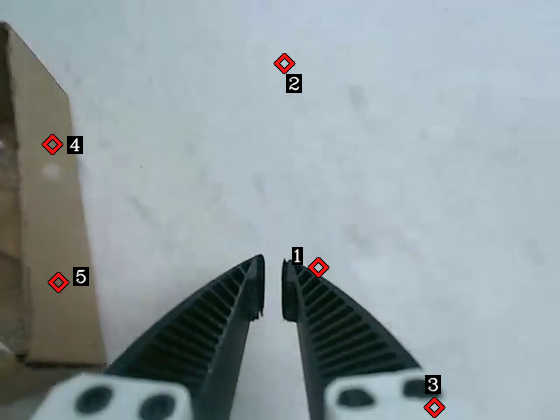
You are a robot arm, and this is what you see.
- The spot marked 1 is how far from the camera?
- 0.197 m
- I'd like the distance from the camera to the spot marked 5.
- 0.155 m
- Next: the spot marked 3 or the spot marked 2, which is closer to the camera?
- The spot marked 3
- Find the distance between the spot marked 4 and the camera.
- 0.180 m
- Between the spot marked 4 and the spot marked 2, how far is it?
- 0.117 m
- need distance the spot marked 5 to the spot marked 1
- 0.114 m
